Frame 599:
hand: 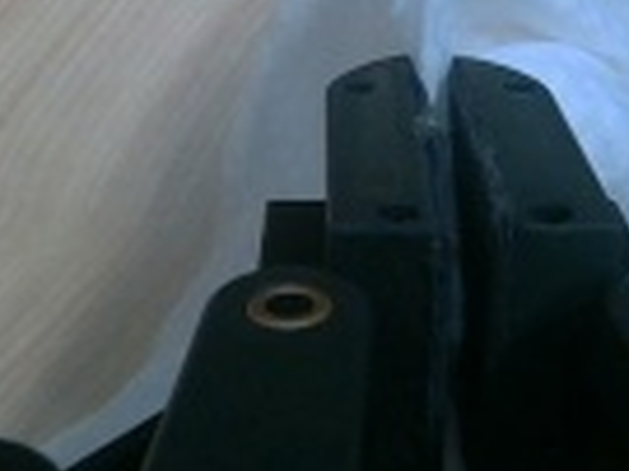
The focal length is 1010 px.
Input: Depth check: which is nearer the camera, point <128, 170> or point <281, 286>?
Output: Point <281, 286>.
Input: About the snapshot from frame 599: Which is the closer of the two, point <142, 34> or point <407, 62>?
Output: Point <407, 62>.
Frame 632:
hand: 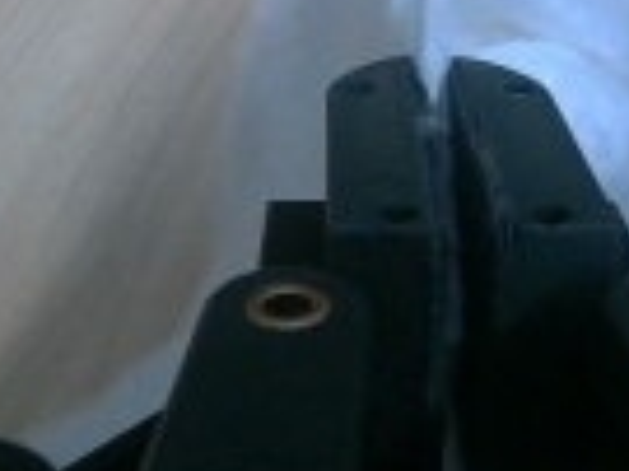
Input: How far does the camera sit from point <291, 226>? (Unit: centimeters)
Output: 9.1 cm.
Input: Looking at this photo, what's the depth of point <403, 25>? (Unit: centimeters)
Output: 13.1 cm.
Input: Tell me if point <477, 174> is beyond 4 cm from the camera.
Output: Yes.
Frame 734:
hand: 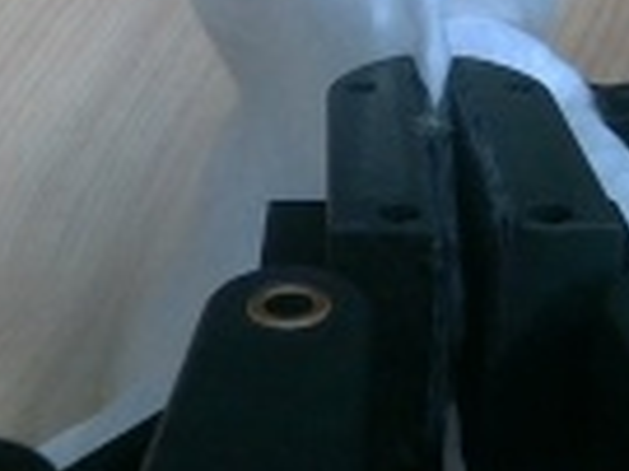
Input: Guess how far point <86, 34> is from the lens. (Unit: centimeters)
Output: 24.3 cm.
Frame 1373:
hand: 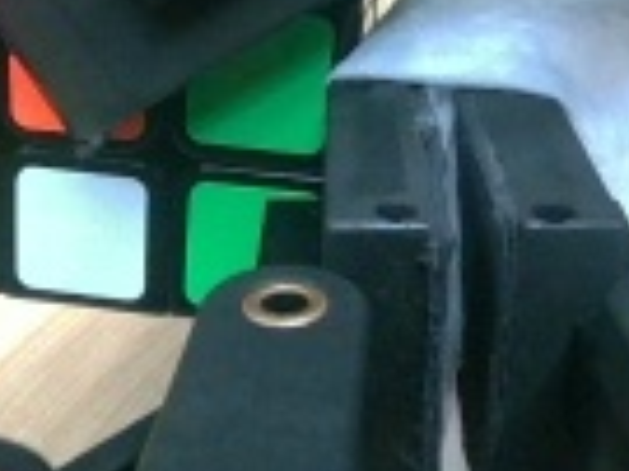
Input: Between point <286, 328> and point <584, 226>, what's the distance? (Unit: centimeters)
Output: 2.7 cm.
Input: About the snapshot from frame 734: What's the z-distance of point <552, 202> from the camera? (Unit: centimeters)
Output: 7.9 cm.
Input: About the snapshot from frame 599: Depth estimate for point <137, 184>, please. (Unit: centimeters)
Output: 18.9 cm.
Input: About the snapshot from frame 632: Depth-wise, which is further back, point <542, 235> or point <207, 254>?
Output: Point <207, 254>.
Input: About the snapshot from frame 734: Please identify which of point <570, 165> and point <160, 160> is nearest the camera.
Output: Point <570, 165>.
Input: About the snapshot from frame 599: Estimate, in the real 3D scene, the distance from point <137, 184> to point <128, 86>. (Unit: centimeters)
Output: 2.1 cm.
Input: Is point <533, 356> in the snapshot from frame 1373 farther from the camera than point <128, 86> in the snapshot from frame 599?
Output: No.
